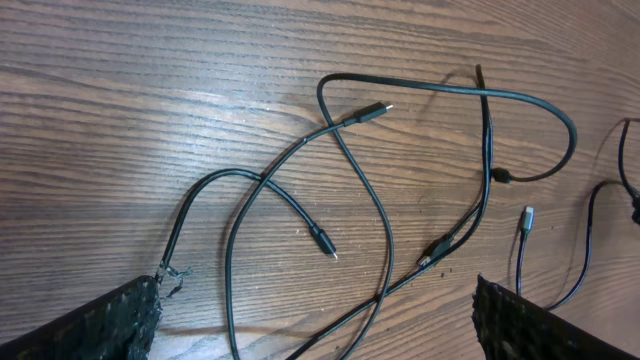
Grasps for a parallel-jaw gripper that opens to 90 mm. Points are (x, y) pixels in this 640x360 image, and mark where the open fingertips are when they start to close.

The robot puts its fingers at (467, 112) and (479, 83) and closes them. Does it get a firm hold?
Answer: Yes

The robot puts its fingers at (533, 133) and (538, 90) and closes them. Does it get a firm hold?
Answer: No

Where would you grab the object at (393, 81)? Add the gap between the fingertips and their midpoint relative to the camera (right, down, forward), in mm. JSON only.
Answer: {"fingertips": [[476, 112], [479, 83]], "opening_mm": 28, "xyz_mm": [152, -80, 314]}

